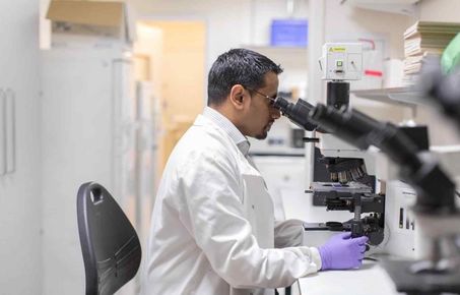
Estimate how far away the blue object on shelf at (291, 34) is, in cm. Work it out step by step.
Edges: (270, 32), (307, 32)
Real size ≈ 32.3 cm
Apparent size = 307 − 270 = 37 px
Focal length ≈ 500 px
Distance from the camera = focal length × real size / apparent size = 500 × 32.3 / 37 = 436.5 cm
